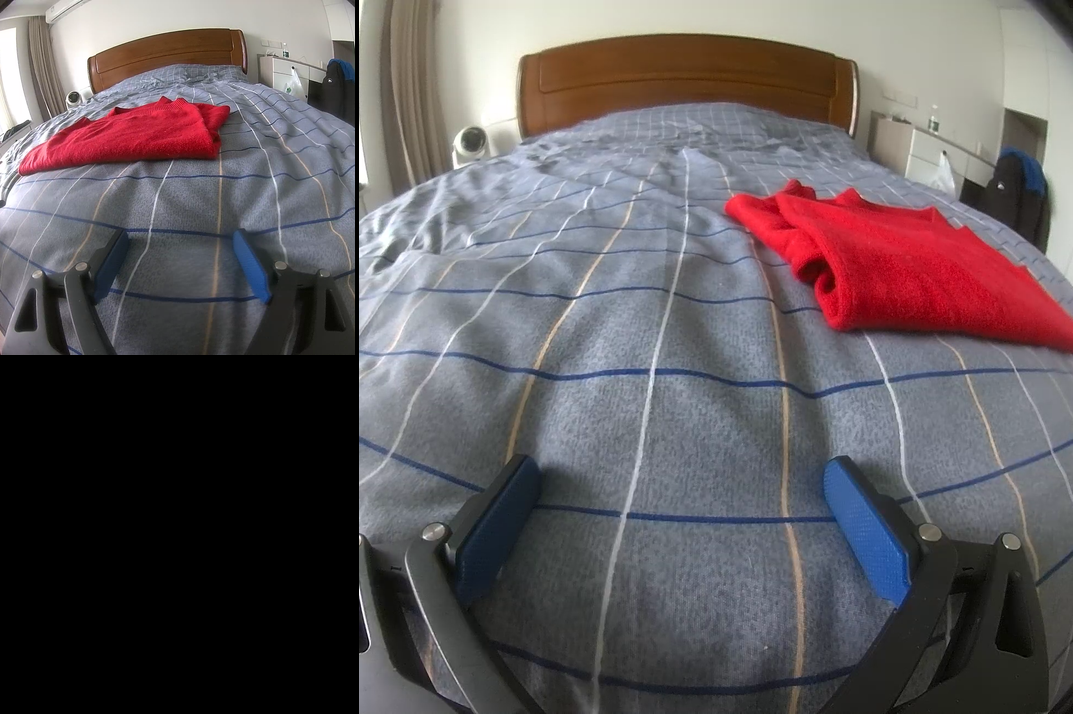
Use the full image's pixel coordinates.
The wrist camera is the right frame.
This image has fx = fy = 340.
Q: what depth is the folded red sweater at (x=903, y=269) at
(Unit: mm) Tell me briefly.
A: The camera is 149 mm from the folded red sweater at (x=903, y=269).
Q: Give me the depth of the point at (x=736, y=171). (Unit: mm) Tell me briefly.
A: About 425 mm from the camera.
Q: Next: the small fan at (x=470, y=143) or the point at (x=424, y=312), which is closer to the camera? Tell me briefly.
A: The point at (x=424, y=312) is closer to the camera.
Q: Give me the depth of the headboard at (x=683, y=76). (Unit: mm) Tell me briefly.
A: The camera is 1180 mm from the headboard at (x=683, y=76).
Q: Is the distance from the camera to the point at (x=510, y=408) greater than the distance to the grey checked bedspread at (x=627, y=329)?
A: No
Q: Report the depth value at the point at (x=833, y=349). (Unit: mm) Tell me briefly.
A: Close to 130 mm.
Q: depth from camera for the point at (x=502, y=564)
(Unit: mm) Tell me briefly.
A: Approximately 57 mm.
